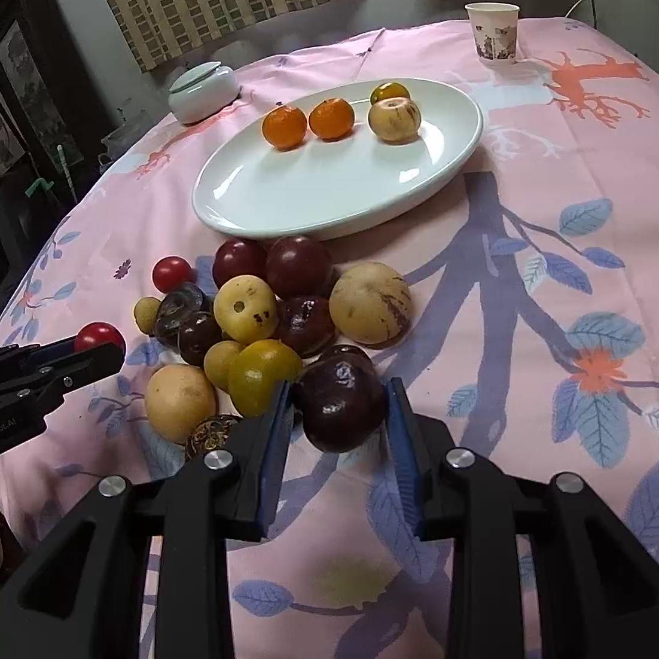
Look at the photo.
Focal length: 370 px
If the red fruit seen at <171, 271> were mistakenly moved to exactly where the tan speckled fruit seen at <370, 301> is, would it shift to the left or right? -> right
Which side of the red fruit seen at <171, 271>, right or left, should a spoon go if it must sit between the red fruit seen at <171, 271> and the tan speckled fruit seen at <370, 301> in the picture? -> right
